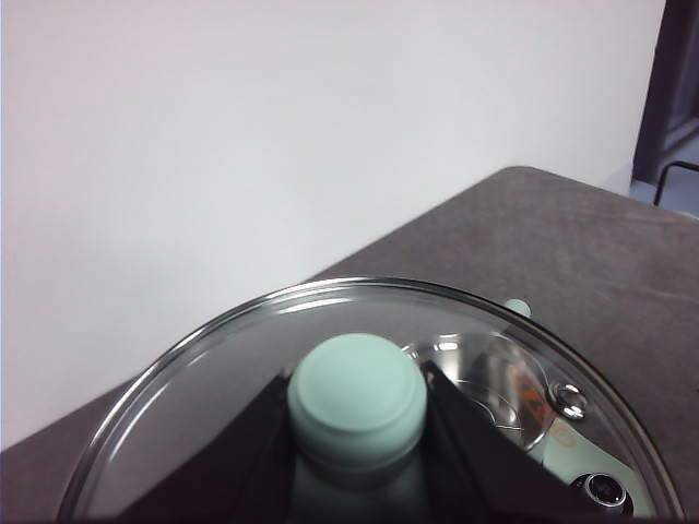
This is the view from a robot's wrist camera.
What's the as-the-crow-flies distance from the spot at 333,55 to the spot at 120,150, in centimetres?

Somewhere around 31.8cm.

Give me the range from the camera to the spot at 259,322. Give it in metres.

Maybe 0.174m.

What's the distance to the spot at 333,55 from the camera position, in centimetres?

I'd say 70.4cm.

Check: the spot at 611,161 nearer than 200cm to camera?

Yep

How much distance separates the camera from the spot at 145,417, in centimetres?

15.1cm, roughly.

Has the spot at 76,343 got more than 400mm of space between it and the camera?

Yep

